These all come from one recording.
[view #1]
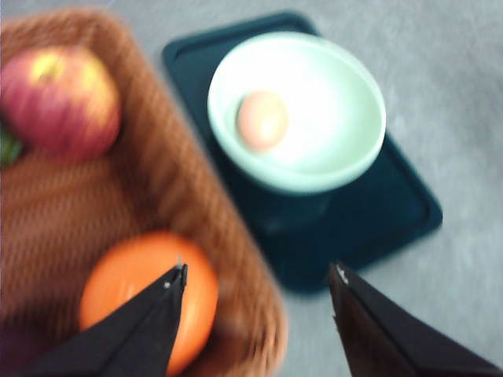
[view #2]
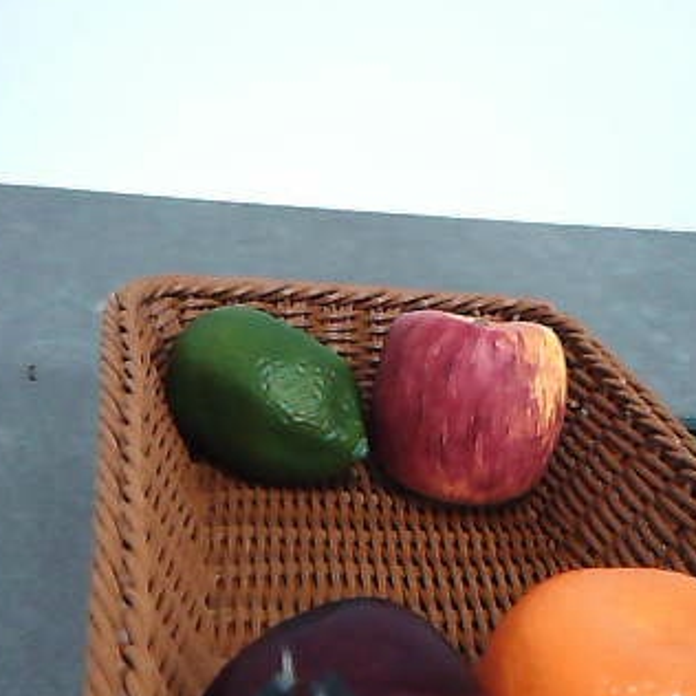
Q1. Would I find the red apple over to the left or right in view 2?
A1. right

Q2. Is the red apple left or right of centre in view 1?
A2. left

